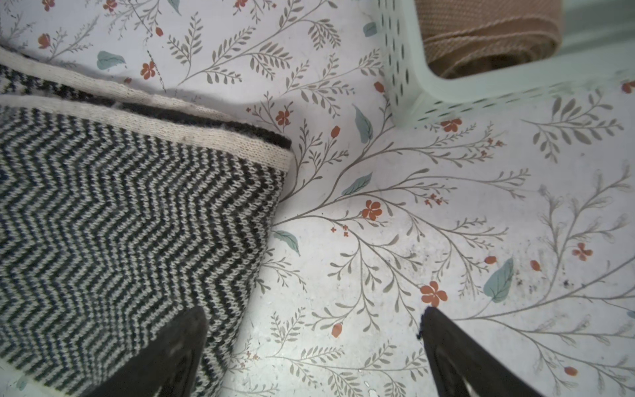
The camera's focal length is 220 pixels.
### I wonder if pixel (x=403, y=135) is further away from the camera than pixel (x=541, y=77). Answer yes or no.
yes

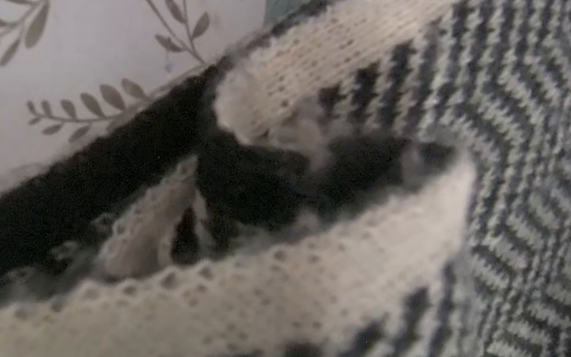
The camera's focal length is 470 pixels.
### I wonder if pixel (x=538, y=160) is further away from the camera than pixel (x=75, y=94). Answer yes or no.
yes

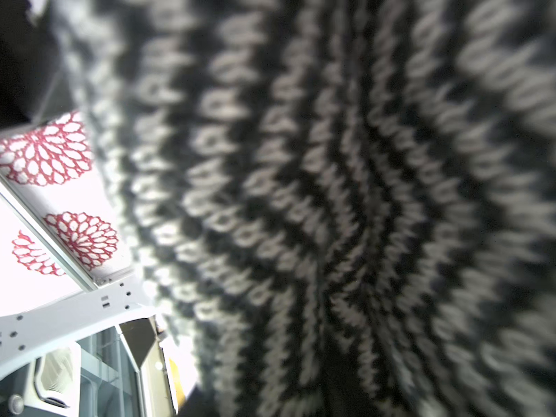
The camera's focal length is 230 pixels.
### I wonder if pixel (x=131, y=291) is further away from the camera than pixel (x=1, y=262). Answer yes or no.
no

